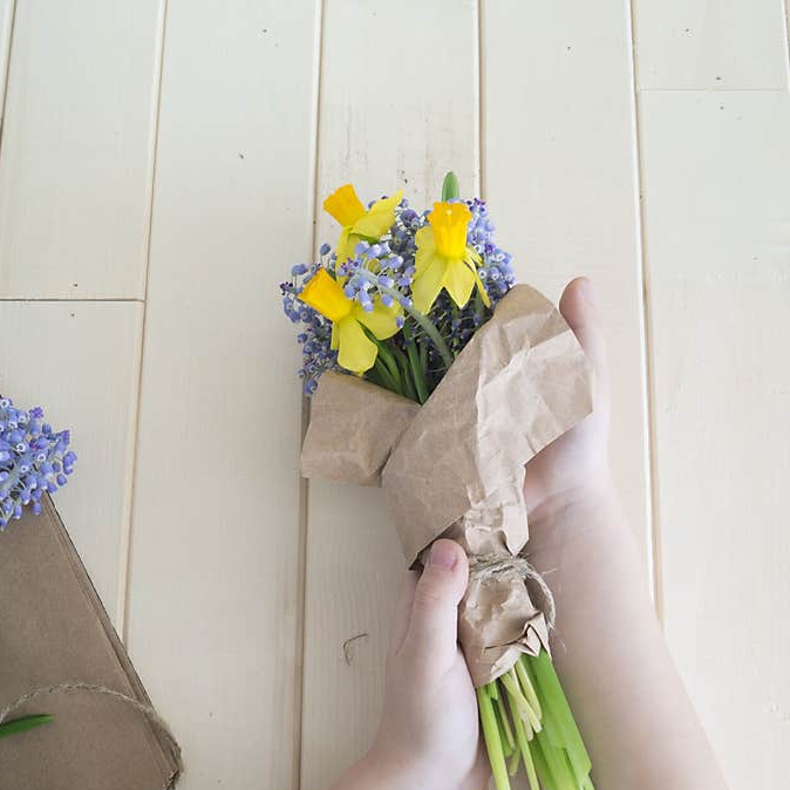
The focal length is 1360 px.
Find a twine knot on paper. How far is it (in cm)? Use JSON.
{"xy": [513, 571], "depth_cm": 51.5}
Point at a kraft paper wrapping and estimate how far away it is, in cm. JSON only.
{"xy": [467, 461], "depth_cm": 50.3}
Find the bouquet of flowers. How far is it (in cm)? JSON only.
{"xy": [451, 443], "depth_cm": 50.4}
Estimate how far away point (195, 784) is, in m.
0.547
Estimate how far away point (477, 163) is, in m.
0.606
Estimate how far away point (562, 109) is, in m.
0.614
